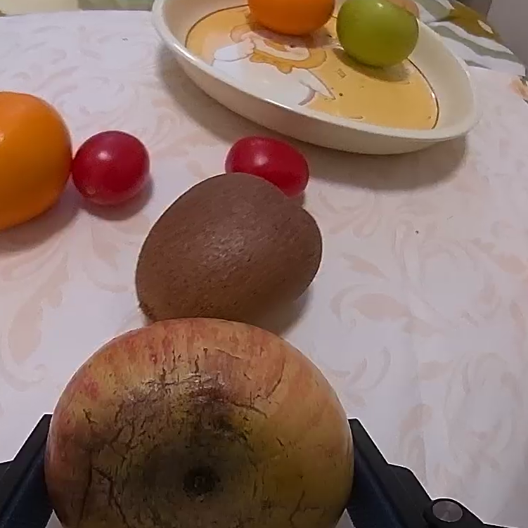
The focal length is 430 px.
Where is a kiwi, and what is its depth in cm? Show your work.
Location: (230, 249)
Endpoints: (143, 242), (321, 257)
Size in the image = √((321 − 143)² + (257 − 242)²) = 179 px
Real size ≈ 5.7 cm
Distance = focal length × real size / size in the image = 430 × 5.7 / 179 = 13.7 cm
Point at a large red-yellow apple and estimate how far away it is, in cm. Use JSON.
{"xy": [199, 464], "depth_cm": 7.7}
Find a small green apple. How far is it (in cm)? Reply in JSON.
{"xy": [376, 29], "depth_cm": 20.2}
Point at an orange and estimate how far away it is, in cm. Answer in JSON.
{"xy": [0, 159], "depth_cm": 13.2}
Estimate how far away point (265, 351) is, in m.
0.087
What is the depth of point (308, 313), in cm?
15.9
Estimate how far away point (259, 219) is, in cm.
12.9
